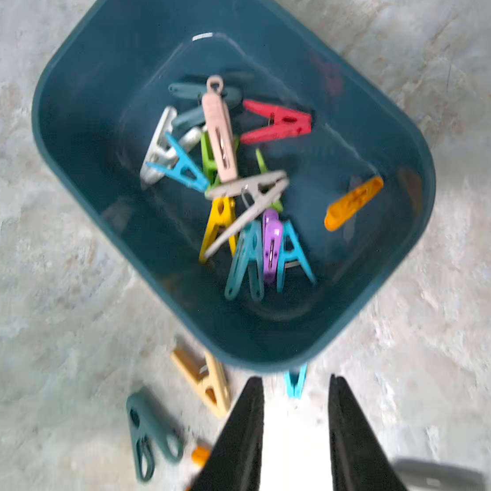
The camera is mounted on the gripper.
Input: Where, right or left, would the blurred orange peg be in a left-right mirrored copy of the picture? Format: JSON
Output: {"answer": "left"}
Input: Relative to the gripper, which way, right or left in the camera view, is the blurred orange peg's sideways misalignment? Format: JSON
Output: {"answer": "right"}
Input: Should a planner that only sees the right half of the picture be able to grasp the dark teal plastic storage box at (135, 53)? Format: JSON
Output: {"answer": "no"}
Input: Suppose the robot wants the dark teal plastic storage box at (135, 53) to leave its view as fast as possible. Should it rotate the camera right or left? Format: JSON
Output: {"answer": "right"}
